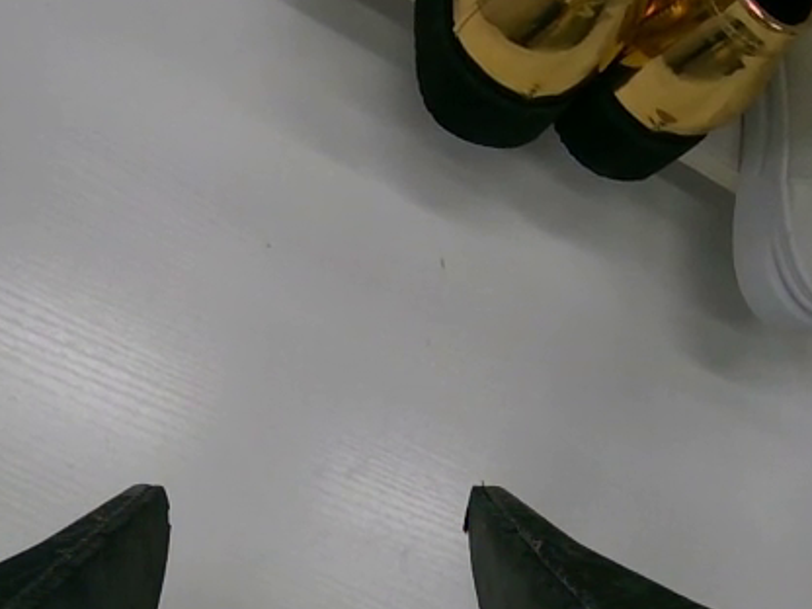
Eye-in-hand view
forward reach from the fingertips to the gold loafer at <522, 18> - 20.1cm.
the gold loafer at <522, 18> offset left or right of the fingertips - Right 6.9cm.
